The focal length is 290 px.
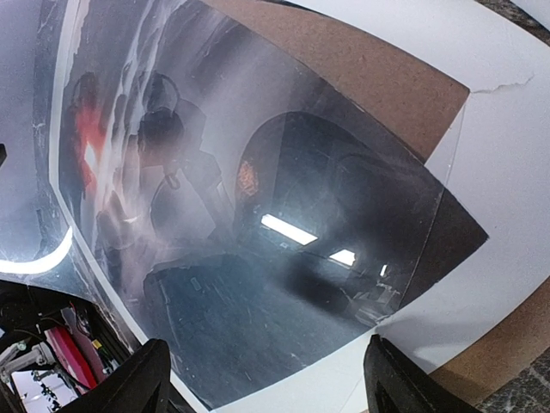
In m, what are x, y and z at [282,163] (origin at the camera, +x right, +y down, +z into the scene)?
(0.005, -0.015, 0.100)

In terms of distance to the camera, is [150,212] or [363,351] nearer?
[363,351]

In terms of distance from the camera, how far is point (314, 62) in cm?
8.5

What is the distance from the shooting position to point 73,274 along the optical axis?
1.123 ft

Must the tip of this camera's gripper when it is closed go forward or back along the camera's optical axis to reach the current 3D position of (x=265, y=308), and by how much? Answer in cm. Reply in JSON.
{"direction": "forward", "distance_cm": 2.8}

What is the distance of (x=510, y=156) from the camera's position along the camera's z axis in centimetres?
5.8

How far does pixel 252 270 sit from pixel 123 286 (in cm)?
15.5

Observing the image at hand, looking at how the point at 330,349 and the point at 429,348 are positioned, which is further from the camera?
the point at 330,349

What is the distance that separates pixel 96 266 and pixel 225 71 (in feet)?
0.785

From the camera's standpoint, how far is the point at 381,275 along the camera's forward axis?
0.286 feet

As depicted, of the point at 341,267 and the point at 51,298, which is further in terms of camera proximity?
the point at 51,298

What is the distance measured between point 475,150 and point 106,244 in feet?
0.823

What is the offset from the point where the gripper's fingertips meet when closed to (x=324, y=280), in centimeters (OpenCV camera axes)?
(2.0, -2.6, 0.7)

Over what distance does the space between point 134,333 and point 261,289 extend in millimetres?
182

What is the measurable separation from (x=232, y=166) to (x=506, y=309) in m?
0.109

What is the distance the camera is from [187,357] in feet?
0.588

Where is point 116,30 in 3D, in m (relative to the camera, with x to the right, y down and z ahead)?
(-0.099, -0.116, 0.153)

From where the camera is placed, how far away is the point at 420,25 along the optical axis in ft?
0.209

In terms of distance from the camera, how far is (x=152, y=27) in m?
0.129

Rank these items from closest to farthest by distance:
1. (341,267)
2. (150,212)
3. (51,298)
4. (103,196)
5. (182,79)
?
1. (341,267)
2. (182,79)
3. (150,212)
4. (103,196)
5. (51,298)

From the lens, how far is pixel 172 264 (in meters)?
0.159

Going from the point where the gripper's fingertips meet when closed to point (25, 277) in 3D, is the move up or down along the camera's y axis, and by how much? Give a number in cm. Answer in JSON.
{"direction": "down", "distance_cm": 5.4}

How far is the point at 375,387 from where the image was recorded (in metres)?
0.085

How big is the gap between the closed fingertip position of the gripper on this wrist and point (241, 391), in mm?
83

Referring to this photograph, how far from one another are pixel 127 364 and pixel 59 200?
0.325 m

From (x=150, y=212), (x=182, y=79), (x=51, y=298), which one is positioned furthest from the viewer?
(x=51, y=298)

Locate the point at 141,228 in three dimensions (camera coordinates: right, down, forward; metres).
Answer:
(-0.079, 0.013, 0.173)
